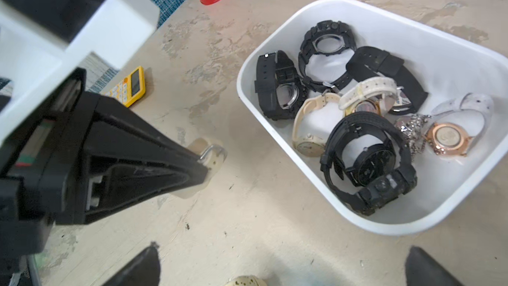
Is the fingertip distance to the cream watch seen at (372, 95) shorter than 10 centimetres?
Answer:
No.
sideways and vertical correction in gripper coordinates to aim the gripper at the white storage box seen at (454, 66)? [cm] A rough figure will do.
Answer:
15 centimetres right, then 3 centimetres up.
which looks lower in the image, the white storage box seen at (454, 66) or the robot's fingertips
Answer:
The robot's fingertips.
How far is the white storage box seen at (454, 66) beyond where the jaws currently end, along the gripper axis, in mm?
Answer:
Approx. 159 millimetres.
